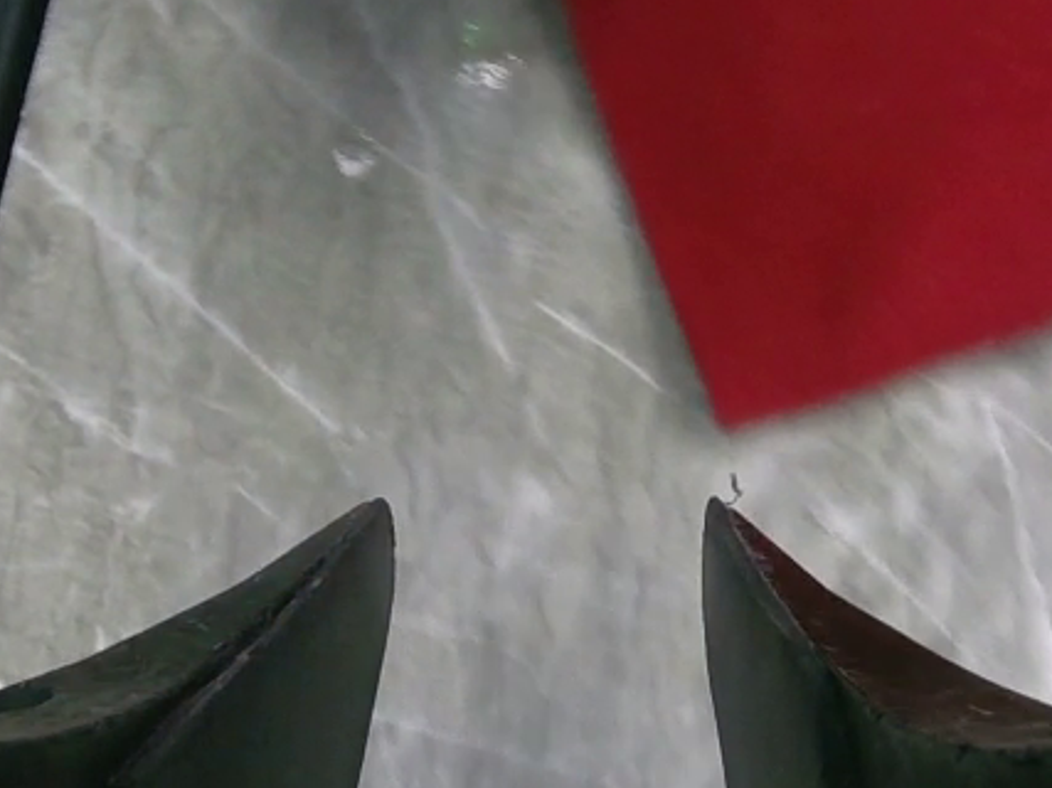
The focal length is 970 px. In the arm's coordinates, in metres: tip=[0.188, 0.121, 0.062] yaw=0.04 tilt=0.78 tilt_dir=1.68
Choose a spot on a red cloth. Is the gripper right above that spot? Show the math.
Red cloth: at (942, 82)
Spot straight below the gripper: (572, 471)
Gap right in the image ≈ 0.073 m
Gap up in the image ≈ 0.077 m
Image right, in the arm's axes = (cos(yaw), sin(yaw)) = (cos(0.04), sin(0.04)) = (0.999, 0.040)
Image up, in the arm's axes = (-sin(yaw), cos(yaw)) = (-0.040, 0.999)
Move = gap right * image right + gap up * image up = 0.073 * (0.999, 0.040) + 0.077 * (-0.040, 0.999) = (0.070, 0.080) m
New position = tip + move = (0.188, 0.121) + (0.070, 0.080) = (0.258, 0.201) m
Distance to move = sqrt(0.070^2 + 0.080^2) = 0.106 m
Lined up (within 0.02 m)? 0.106 >= 0.02, so no
